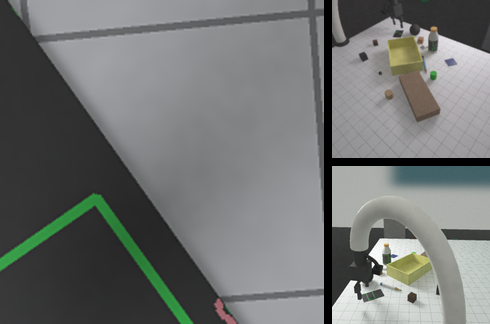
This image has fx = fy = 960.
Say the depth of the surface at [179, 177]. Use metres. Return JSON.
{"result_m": 0.137}
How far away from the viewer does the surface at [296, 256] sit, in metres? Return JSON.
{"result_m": 0.137}
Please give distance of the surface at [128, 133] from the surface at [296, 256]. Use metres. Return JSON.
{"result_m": 0.030}
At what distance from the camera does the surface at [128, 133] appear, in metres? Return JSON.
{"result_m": 0.137}
